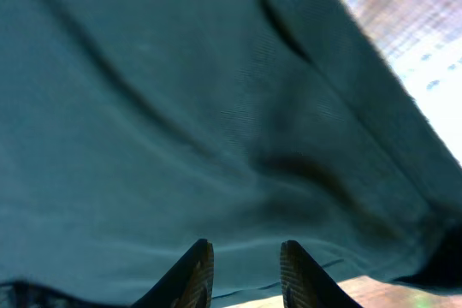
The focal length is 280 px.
How far away along the pointing direction is the fabric near (188,120) from the gripper fingertips? Use inches. Number only.
Answer: 2.0
The fabric near (188,120) left of the gripper?
Answer: yep
Robot, how far up or down in your own frame do you need to shift to line up with the fabric near (188,120)? Use inches.
Answer: 1.2 up
